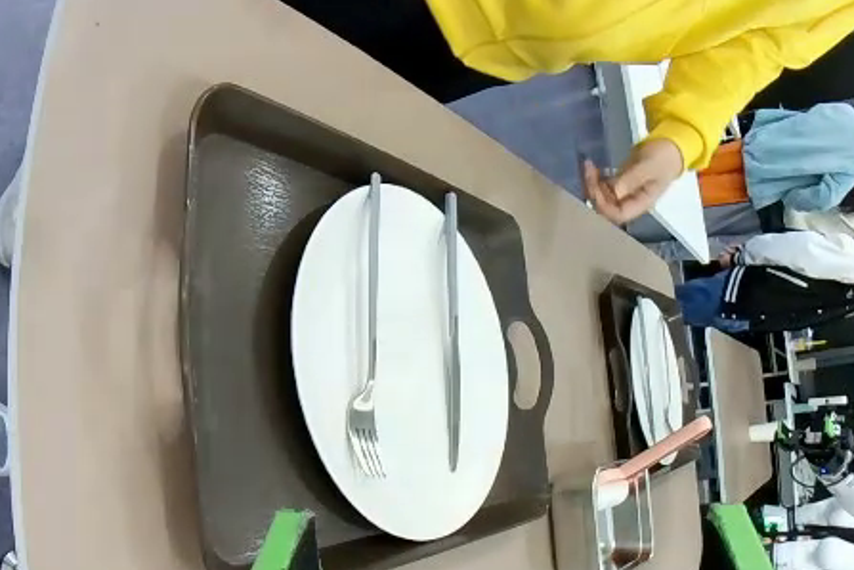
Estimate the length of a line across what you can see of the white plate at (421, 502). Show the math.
True size ~ 25.3 cm
Opposite edges: (365, 187), (435, 538)
Size in pixels = sqrt((435 - 365)**2 + (538 - 187)**2) = 358 px
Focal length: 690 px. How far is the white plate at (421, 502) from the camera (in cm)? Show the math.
Distance = focal length * true size / size in pixels = 690 * 25.3 / 358 = 48.8 cm
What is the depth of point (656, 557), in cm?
97.7
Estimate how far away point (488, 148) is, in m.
0.70
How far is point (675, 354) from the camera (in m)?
1.19
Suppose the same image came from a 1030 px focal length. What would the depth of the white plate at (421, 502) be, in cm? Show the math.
Distance = focal length * true size / size in pixels = 1030 * 25.3 / 358 = 72.8 cm
